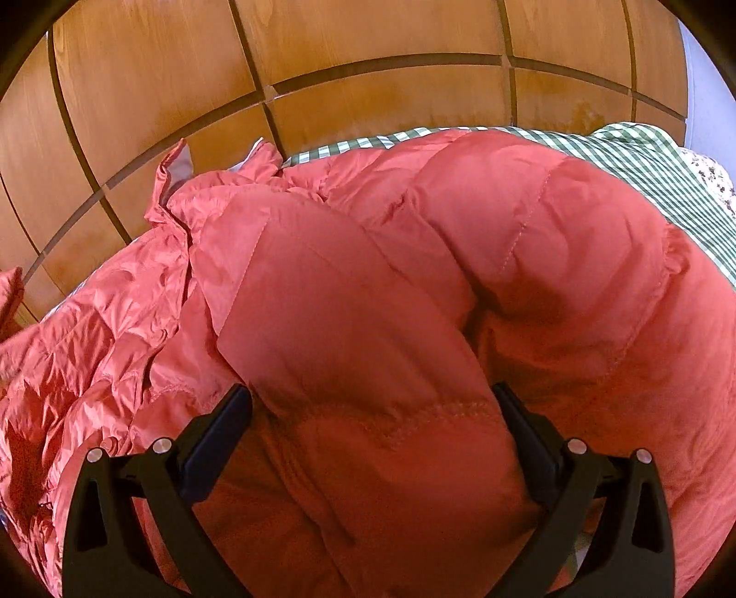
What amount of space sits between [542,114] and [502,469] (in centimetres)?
57.5

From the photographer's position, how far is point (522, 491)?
2.56 inches

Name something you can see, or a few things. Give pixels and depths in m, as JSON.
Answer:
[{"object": "orange-red padded jacket", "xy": [414, 322], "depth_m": 0.095}]

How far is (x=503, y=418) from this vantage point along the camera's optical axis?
0.083m

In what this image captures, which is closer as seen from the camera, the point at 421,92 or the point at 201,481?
the point at 201,481

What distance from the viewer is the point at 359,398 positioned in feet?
0.302

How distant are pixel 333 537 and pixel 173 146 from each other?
0.552 meters

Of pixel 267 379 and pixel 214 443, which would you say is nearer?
pixel 214 443

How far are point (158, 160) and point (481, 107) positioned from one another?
0.571 m

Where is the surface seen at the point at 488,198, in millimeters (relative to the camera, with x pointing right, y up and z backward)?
(50, 47, -107)

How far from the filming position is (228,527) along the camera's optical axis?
65mm

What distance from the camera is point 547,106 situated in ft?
1.137

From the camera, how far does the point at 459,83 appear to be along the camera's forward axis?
33.1cm

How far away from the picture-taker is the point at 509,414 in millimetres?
84

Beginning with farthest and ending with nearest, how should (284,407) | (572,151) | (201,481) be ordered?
(572,151) → (284,407) → (201,481)

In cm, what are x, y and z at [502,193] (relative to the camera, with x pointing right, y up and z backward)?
(5.6, 4.9, -10.5)

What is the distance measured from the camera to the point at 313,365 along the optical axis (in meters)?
0.099

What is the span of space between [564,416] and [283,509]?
0.348 feet
